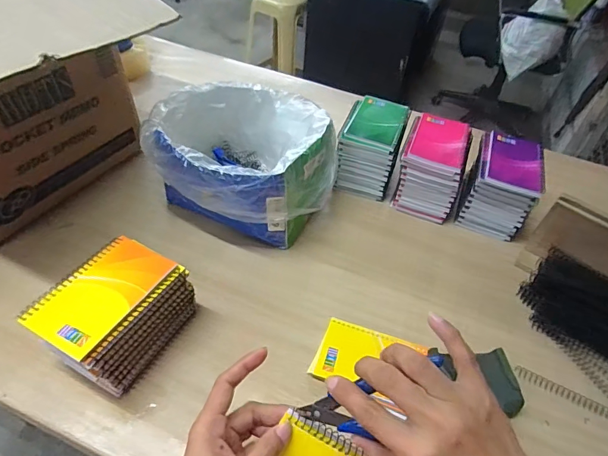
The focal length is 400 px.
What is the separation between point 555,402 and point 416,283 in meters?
0.214

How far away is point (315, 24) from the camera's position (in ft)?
8.134

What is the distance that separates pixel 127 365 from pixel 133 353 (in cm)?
1.3

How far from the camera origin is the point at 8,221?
1.879ft

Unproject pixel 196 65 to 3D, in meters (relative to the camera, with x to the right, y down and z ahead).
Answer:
(-0.272, -0.414, 1.023)

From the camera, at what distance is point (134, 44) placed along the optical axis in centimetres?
97.5

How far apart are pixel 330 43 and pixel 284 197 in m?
2.325

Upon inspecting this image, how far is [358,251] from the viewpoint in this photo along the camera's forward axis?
1.973 feet

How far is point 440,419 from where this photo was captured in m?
0.239

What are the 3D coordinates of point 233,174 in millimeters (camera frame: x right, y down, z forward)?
(-86, -67, 496)

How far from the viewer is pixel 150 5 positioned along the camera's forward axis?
508mm

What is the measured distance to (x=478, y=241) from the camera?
0.660 m

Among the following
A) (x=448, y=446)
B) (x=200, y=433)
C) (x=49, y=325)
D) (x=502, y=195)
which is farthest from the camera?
(x=502, y=195)

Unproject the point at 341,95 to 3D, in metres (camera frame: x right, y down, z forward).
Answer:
(0.100, -0.350, 1.048)

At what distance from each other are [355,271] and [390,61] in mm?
2349

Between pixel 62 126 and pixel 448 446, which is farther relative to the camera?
pixel 62 126

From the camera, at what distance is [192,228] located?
2.066ft

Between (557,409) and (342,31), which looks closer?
(557,409)

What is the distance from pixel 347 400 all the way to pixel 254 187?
0.295m

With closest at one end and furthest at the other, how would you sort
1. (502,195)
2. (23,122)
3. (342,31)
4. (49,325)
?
(49,325) → (23,122) → (502,195) → (342,31)

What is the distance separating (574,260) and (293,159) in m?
0.435

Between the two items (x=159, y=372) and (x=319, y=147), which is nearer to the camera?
(x=159, y=372)

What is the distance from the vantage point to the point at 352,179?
683 millimetres
